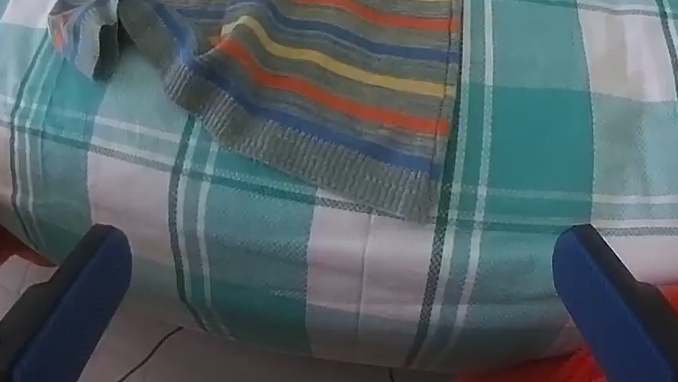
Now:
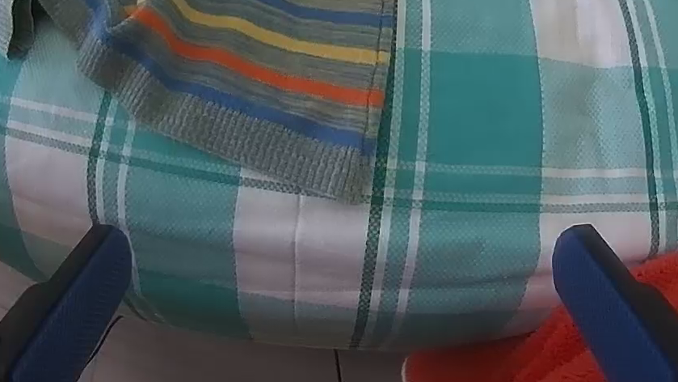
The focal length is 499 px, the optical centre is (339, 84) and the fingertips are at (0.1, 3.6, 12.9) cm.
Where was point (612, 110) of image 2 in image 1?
[658, 141]
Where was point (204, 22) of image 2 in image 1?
[285, 54]
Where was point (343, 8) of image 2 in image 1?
[412, 44]
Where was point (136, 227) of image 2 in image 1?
[214, 240]
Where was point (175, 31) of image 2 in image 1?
[258, 62]
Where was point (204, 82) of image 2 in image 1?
[285, 109]
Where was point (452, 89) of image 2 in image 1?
[512, 120]
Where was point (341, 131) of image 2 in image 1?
[411, 157]
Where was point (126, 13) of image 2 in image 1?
[211, 43]
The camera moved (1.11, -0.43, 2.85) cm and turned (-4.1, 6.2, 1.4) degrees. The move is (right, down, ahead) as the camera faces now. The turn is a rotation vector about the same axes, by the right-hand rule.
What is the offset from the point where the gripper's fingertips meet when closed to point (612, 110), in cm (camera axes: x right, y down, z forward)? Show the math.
In image 1: (658, 141)
Lens distortion: too large to triangulate
Depth by eye ≈ 28.7 cm
Right of the camera ≈ 17.6 cm
Down from the camera ≈ 1.7 cm
Offset = (right, down, depth) − fingertips = (17.6, 1.7, 28.7) − (0.1, 3.6, 12.9) = (17.5, -1.9, 15.8) cm
Is that point where the fingertips would close? no
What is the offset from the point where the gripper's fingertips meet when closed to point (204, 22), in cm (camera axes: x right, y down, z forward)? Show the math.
In image 1: (285, 54)
Lens distortion: too large to triangulate
Depth by eye ≈ 31.7 cm
Right of the camera ≈ -8.9 cm
Down from the camera ≈ -4.1 cm
Offset = (right, down, depth) − fingertips = (-8.9, -4.1, 31.7) − (0.1, 3.6, 12.9) = (-9.0, -7.7, 18.8) cm
Is that point where the fingertips would close? no
